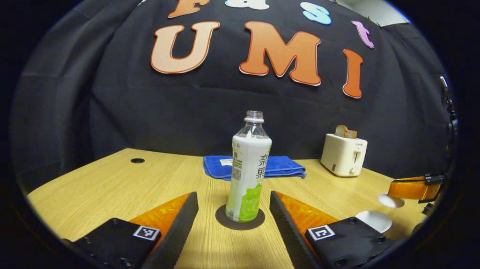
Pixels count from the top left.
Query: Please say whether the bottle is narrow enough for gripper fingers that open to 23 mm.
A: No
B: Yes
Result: A
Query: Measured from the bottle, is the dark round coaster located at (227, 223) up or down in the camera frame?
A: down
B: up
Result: A
